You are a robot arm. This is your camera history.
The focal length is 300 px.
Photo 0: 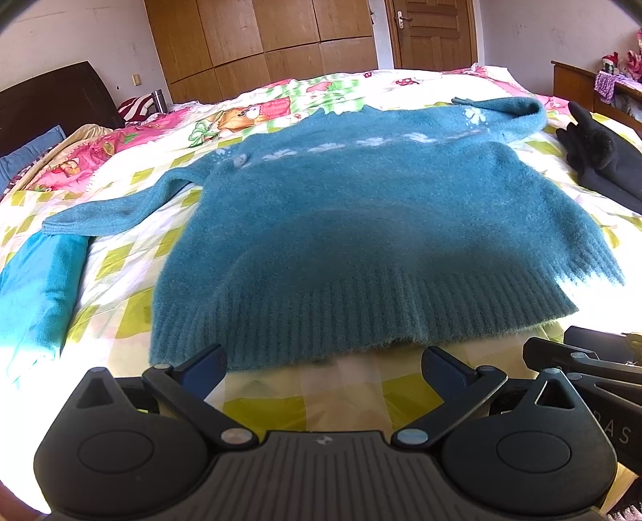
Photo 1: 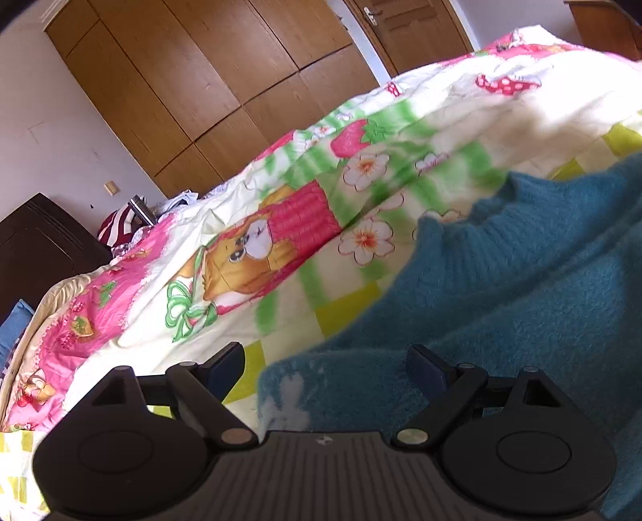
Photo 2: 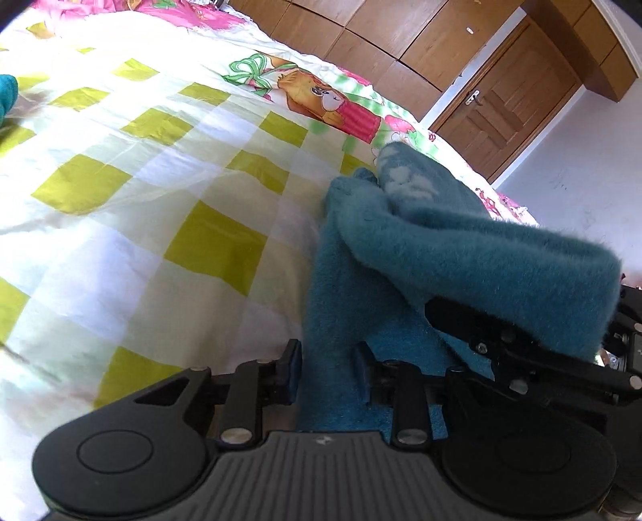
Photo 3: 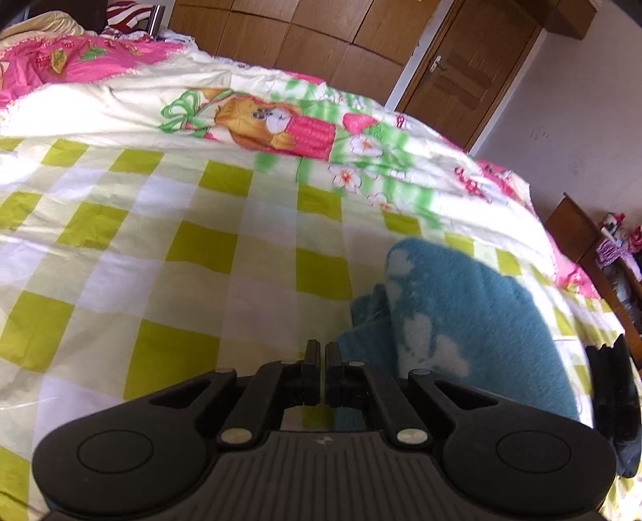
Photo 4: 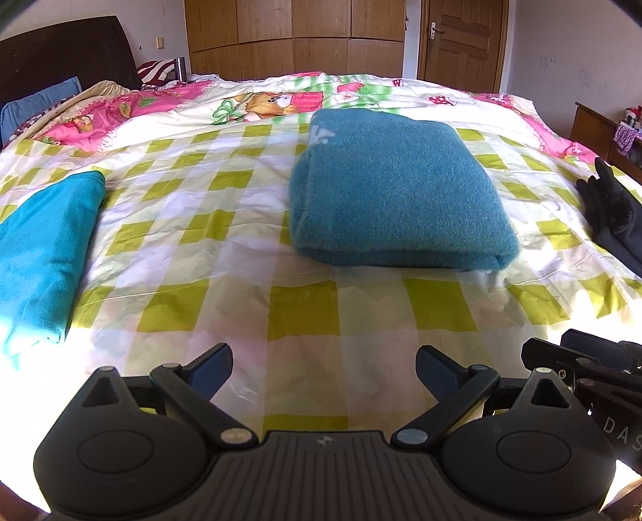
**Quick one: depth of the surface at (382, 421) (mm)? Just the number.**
168

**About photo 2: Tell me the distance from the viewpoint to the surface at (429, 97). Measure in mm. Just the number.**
1754

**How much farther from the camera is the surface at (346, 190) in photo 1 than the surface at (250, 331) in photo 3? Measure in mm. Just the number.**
120

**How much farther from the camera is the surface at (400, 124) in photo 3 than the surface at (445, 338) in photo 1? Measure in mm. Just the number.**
738

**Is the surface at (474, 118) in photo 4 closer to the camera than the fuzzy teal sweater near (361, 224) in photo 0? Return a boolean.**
false

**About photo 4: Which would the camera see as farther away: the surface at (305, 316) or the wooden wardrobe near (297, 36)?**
wooden wardrobe near (297, 36)

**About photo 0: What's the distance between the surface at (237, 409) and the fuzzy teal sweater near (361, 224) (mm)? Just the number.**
166

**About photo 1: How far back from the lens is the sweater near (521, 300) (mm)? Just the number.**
134

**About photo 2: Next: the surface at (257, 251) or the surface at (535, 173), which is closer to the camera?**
surface at (257, 251)

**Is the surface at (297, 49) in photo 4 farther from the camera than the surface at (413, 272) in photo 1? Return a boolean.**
true

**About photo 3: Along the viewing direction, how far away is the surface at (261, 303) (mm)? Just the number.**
217

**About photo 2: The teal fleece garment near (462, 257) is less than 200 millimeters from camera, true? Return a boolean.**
true

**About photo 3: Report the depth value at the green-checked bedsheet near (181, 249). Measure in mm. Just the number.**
222

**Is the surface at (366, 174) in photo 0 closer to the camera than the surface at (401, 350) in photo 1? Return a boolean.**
false

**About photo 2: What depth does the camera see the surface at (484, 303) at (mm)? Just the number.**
101

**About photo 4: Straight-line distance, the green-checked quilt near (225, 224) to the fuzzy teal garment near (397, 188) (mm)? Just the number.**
177

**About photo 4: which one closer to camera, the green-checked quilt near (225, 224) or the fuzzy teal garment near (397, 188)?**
fuzzy teal garment

